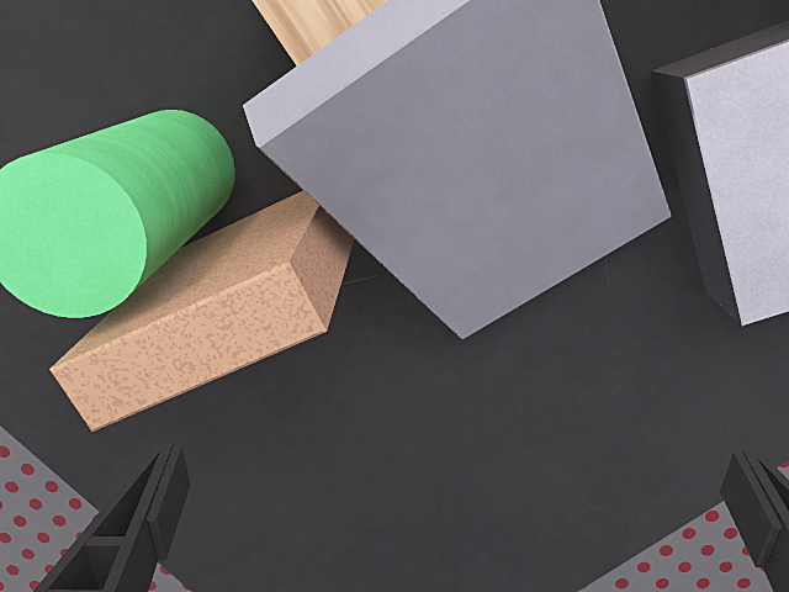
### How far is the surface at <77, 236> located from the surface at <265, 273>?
roughly 0.04 m

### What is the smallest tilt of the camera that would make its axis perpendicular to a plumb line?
roughly 70 deg

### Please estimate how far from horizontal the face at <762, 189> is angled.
roughly 0 deg

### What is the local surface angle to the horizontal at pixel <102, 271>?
roughly 0 deg

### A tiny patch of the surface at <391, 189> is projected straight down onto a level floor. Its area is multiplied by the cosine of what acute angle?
roughly 38 deg

